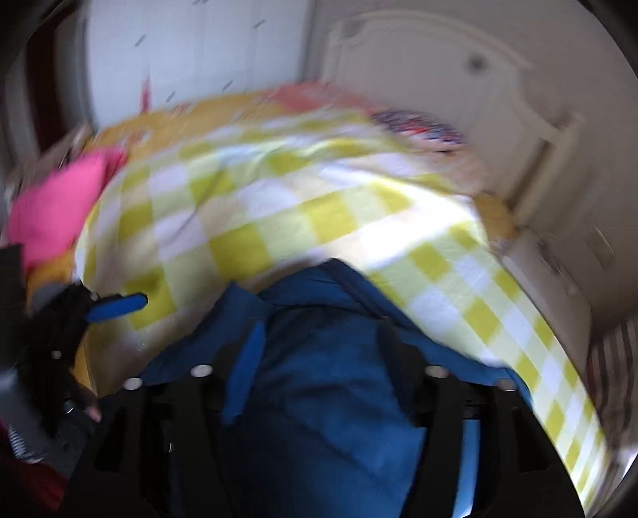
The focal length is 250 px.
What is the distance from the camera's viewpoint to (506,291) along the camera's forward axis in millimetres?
317

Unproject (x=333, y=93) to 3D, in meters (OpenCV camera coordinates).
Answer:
(0.069, -0.949, 1.139)

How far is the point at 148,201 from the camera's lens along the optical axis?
0.839 feet

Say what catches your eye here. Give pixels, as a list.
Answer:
- jacket (319, 398)

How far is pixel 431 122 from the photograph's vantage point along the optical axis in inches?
31.74

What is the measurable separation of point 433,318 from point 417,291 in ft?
0.132

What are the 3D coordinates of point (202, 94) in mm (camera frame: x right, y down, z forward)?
(-827, -1172, 1256)

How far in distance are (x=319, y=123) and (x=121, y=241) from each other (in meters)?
0.406

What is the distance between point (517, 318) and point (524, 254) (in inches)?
21.73

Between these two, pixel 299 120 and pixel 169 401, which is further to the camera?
pixel 299 120

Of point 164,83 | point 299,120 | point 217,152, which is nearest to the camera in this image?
point 217,152

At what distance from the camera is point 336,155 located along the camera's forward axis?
346 mm

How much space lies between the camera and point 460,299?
29.4cm

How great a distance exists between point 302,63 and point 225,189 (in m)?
1.887

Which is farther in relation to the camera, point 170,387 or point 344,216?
point 344,216

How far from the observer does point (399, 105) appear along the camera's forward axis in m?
1.023

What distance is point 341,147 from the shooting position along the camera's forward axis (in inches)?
14.33

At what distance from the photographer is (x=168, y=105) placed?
1.165 m
